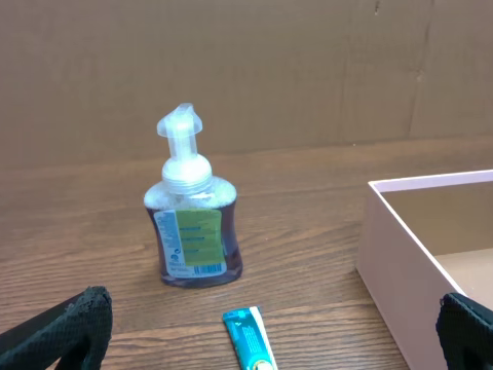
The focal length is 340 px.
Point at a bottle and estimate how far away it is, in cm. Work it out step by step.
Pixel: (190, 199)
Edge pixels: (146, 206), (233, 186)
Apparent size = √((233 − 146)² + (206 − 186)²) = 89 px
True size ≈ 7.7 cm
Depth = focal length × true size ÷ apparent size = 340 × 7.7 ÷ 89 = 29.4 cm
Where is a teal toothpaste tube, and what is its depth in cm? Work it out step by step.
Pixel: (242, 320)
Edge pixels: (234, 346), (266, 336)
Apparent size = √((266 − 234)² + (346 − 336)²) = 34 px
True size ≈ 2.7 cm
Depth = focal length × true size ÷ apparent size = 340 × 2.7 ÷ 34 = 27.0 cm
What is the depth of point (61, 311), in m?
0.076
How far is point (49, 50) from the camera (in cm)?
49.1
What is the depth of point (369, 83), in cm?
60.0
